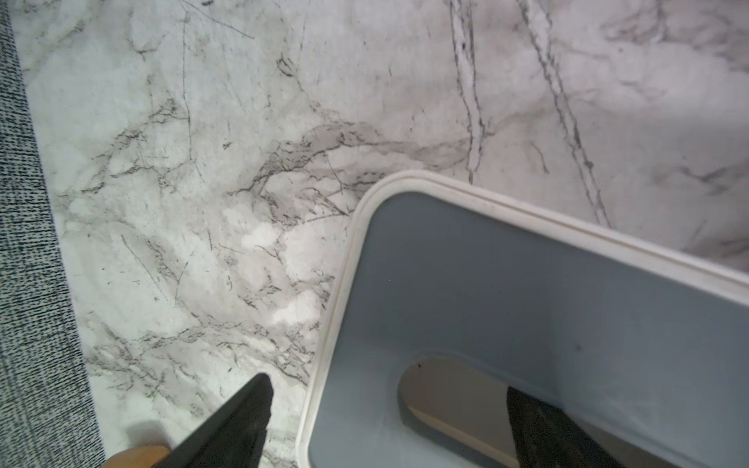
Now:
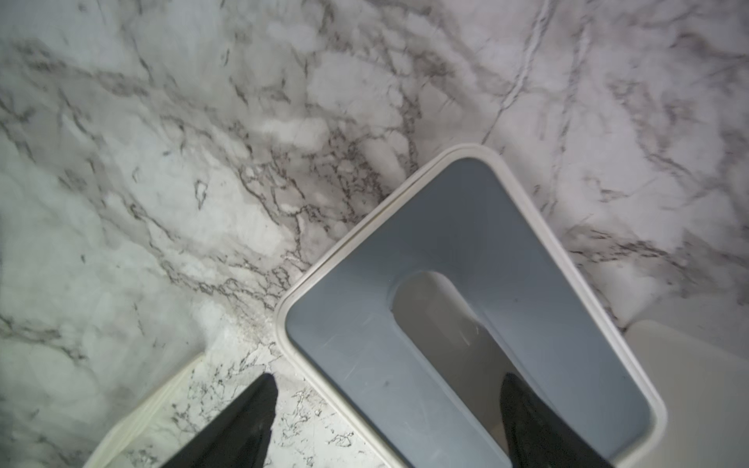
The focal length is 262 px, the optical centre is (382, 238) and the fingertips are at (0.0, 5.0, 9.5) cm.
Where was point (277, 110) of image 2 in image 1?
[276, 301]
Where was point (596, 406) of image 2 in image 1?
out of view
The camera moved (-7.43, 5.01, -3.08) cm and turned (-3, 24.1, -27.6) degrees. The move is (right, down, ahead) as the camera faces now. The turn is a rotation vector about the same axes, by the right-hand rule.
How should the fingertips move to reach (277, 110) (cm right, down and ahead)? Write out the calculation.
Match in image 1: (276, 301)
Lens distortion: small
Corrected for the turn = (276, 301) rotated by (3, -24.1, 27.6) degrees = (92, 199)
Parallax in x = 92 - 277 = -185 px
Pixels from centre = 92 - 382 = -290 px
Depth = (focal length · move right - pixels from centre · move ahead) / parallax = (262 · (-7.43) - (-290) · (-3.08)) / (-185) = (-1946.66 - 893.2) / (-185) = -2839.86 / (-185) = 15.4 cm
Right of the camera ≈ -6.2 cm
Down from the camera ≈ -7.1 cm
From the fingertips = (right, down, depth) - fingertips = (-6.2, -7.1, 15.4) - (0.0, 5.0, 9.5) = (-6.2, -12.1, 5.9) cm
Would the fingertips close on that exact spot? no
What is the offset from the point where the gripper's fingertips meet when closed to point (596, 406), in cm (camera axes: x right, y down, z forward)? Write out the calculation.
Match in image 1: out of view, so can't triangulate
Estimated depth ≈ 13.2 cm
Right of the camera ≈ 10.8 cm
Down from the camera ≈ 8.0 cm
From the fingertips = (right, down, depth) - fingertips = (10.8, 8.0, 13.2) - (0.0, 5.0, 9.5) = (10.8, 3.0, 3.7) cm
Would the fingertips close on that exact spot? no
